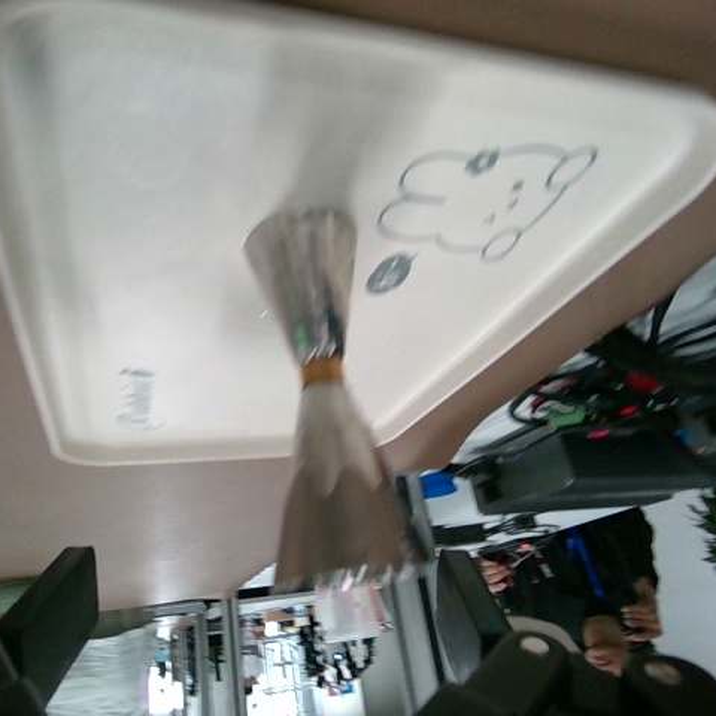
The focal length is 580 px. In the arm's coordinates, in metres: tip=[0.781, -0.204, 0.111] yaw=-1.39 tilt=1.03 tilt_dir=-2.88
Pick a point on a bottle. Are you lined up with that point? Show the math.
Bottle: pixel (321, 404)
Where the gripper would land if lowered vertically: (227, 261)
Gap right in the picture ≈ 0.024 m
Gap up in the picture ≈ 0.008 m (as if seen from straight overhead; perspective puts the point's pixel below the landing spot)
Picture right, in the arm's axes = (cos(yaw), sin(yaw)) = (cos(-1.39), sin(-1.39)) = (0.180, -0.984)
Picture up, in the arm's axes = (-sin(yaw), cos(yaw)) = (0.984, 0.180)
Move = gap right · picture right + gap up · picture up = 0.024 · (0.180, -0.984) + 0.008 · (0.984, 0.180) = (0.012, -0.022) m
Target = tip + move = (0.781, -0.204) + (0.012, -0.022) = (0.793, -0.226) m
Length of the move = √(0.012² + (-0.022)²) = 0.025 m
Lined up (within 0.02 m)? 0.025 ≥ 0.02, so no
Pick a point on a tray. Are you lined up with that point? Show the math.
Tray: pixel (120, 194)
Where the gripper would land if lowered vertically: (227, 261)
Gap right in the picture ≈ -0.027 m
Gap up in the picture ≈ 0.041 m
Picture right, in the arm's axes = (cos(yaw), sin(yaw)) = (cos(-1.39), sin(-1.39)) = (0.180, -0.984)
Picture up, in the arm's axes = (-sin(yaw), cos(yaw)) = (0.984, 0.180)
Move = gap right · picture right + gap up · picture up = -0.027 · (0.180, -0.984) + 0.041 · (0.984, 0.180) = (0.035, 0.034) m
Target = tip + move = (0.781, -0.204) + (0.035, 0.034) = (0.816, -0.170) m
Length of the move = √(0.035² + 0.034²) = 0.049 m
Lined up (within 0.02 m)? 0.049 ≥ 0.02, so no
